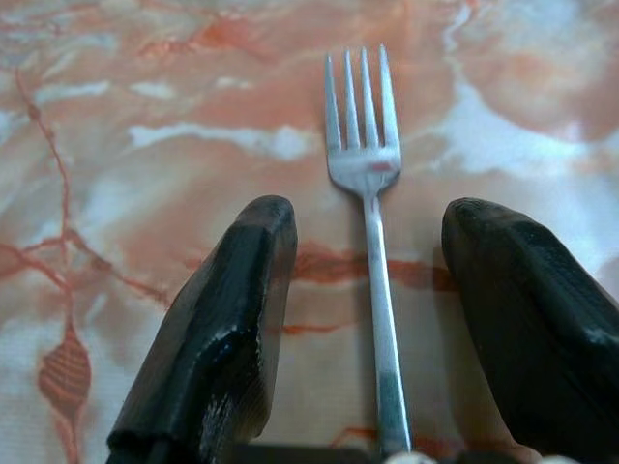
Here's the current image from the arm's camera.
Depth reading at the silver fork at x=368, y=164?
12.2 cm
What's the depth of the spot at x=387, y=335 in this frame?
9.1 cm
Give an estimate of the distance between the spot at x=387, y=335 and the spot at x=439, y=304.
1.7 cm
checking depth order, the spot at x=439, y=304 or the spot at x=250, y=190 nearer the camera?
the spot at x=439, y=304
